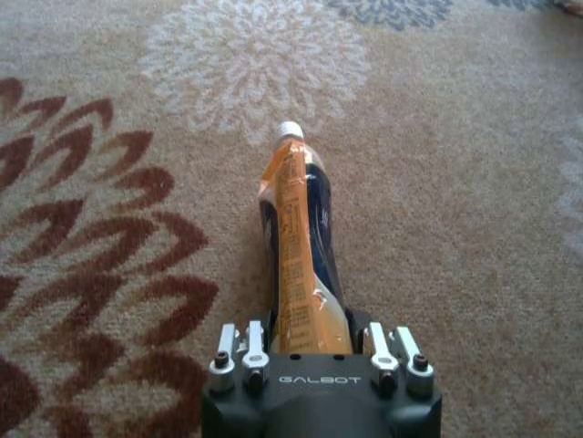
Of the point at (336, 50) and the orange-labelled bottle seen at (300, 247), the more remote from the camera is the point at (336, 50).
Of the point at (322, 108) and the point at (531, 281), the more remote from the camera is the point at (322, 108).
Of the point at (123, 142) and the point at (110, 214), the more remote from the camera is the point at (123, 142).
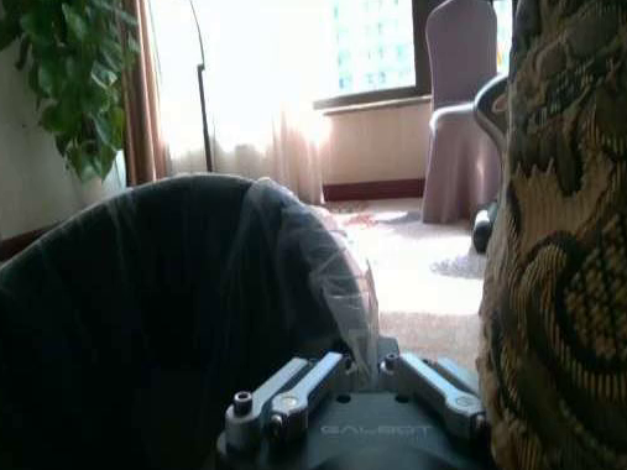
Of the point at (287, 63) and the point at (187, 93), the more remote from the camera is the point at (187, 93).
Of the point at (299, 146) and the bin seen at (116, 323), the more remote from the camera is the point at (299, 146).
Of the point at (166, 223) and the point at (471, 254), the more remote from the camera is the point at (471, 254).
